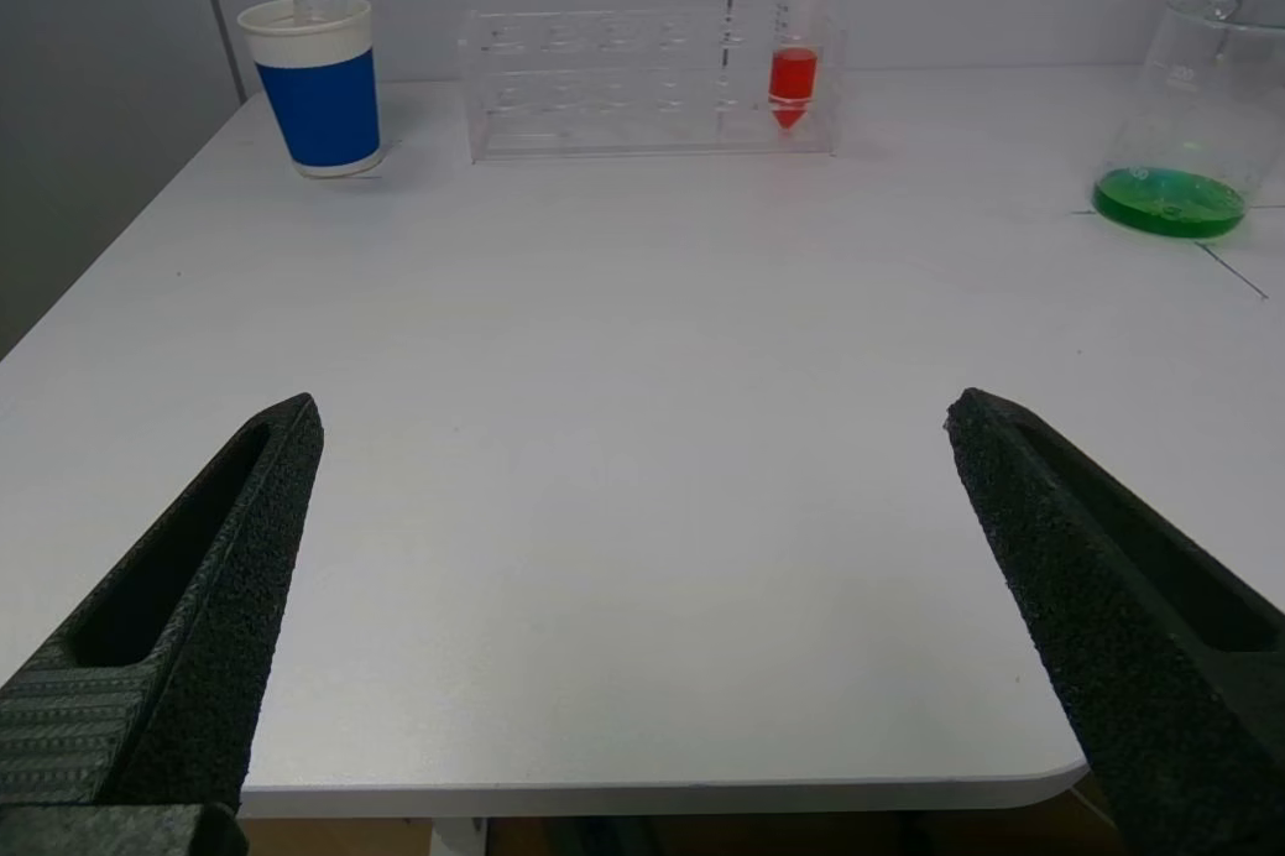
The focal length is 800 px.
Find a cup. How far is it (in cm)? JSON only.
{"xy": [312, 53], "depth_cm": 47.6}
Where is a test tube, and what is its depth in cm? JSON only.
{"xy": [795, 59], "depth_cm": 49.6}
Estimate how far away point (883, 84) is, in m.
0.632
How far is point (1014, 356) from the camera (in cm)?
35.4
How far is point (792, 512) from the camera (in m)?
0.290
